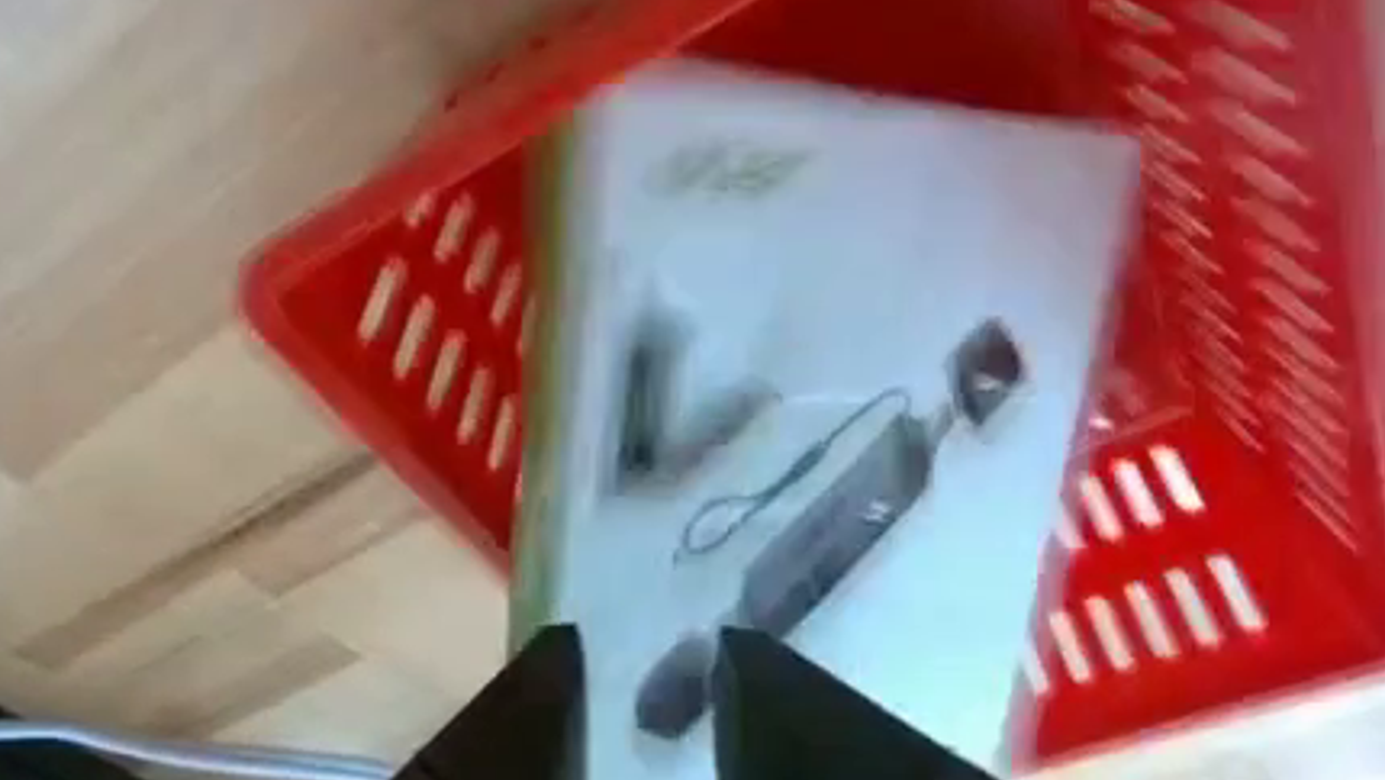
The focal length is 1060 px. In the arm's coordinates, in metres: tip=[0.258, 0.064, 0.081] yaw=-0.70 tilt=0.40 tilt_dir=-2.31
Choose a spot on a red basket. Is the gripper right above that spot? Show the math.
Red basket: pixel (1241, 594)
Spot straight below the gripper: (659, 501)
Error right in the picture ~ 0.107 m
Error up in the picture ~ -0.048 m
Picture right, in the arm's axes = (cos(yaw), sin(yaw)) = (cos(-0.70), sin(-0.70)) = (0.765, -0.644)
Picture up, in the arm's axes = (-sin(yaw), cos(yaw)) = (0.644, 0.765)
Move = error right * picture right + error up * picture up = 0.107 * (0.765, -0.644) + (-0.048) * (0.644, 0.765) = (0.051, -0.106) m
Goal = tip + move = (0.258, 0.064) + (0.051, -0.106) = (0.309, -0.042) m
Length of the move = sqrt(0.051**2 + (-0.106)**2) = 0.118 m
Lined up (within 0.02 m)? 0.118 >= 0.02, so no
